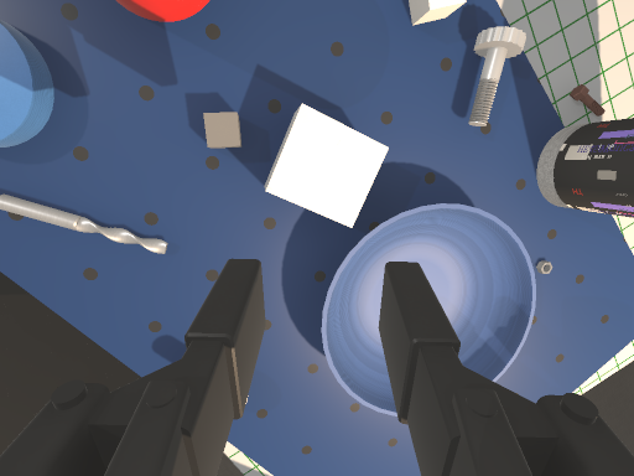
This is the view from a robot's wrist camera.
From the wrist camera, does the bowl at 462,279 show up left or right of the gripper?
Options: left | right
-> right
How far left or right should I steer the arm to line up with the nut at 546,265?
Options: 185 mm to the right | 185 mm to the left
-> 185 mm to the right
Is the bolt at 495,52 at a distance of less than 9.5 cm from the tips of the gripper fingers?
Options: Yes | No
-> No
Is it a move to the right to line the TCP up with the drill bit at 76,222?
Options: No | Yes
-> No
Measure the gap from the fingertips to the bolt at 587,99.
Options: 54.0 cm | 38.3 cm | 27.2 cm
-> 27.2 cm
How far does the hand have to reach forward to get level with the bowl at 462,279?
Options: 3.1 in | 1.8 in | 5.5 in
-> 5.5 in
